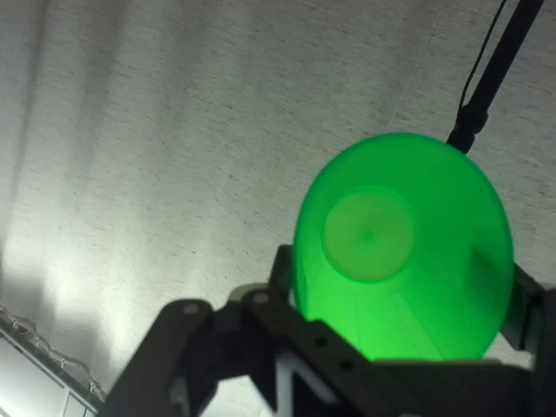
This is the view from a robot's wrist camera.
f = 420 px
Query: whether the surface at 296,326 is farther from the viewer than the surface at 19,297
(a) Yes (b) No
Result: b
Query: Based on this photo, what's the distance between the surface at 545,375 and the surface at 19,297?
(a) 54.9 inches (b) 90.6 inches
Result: b
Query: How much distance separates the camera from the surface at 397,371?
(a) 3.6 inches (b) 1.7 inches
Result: a
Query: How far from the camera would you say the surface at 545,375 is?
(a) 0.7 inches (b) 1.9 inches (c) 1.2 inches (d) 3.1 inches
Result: d
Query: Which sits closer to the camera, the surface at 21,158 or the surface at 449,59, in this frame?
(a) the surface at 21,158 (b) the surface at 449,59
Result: b
